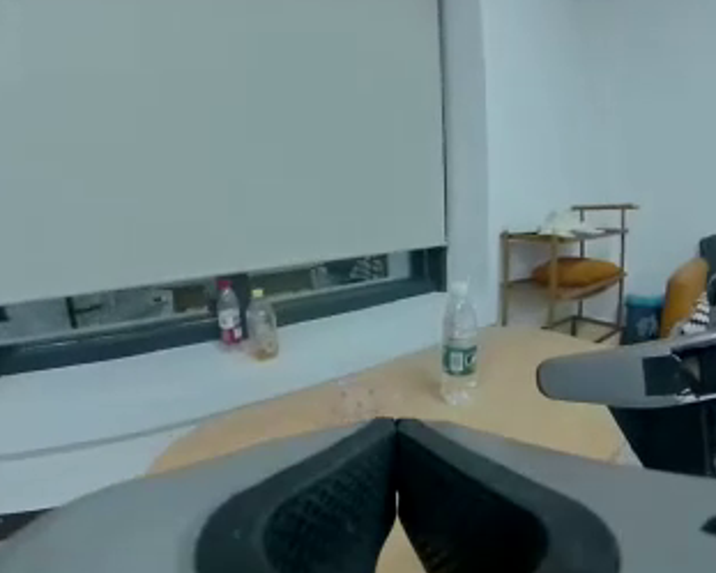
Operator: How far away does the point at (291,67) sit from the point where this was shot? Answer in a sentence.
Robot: Measured from the camera, the point at (291,67) is 1019 mm away.
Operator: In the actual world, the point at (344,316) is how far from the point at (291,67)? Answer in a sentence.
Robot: The direct distance between the point at (344,316) and the point at (291,67) works out to 935 mm.
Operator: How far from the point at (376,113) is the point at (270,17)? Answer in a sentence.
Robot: The straight-line distance between the point at (270,17) and the point at (376,113) is 508 mm.
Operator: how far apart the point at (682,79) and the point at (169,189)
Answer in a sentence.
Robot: The distance separating the point at (682,79) and the point at (169,189) is roughly 2407 mm.
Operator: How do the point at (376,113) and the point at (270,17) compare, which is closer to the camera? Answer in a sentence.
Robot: Looking at the point at (376,113) and the point at (270,17), what sits nearer the lens is the point at (270,17).
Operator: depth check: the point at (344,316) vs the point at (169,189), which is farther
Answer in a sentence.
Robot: Of the point at (344,316) and the point at (169,189), the more remote from the camera is the point at (344,316).
